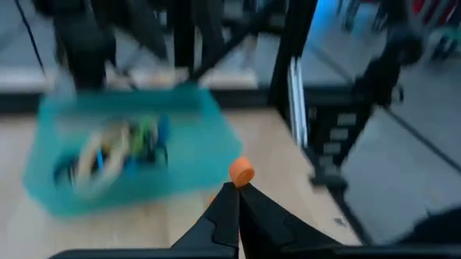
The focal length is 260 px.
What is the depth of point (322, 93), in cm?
56.3
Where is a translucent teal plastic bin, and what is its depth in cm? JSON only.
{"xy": [203, 143], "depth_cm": 43.4}
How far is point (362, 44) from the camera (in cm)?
332.2
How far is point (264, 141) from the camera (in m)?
0.45
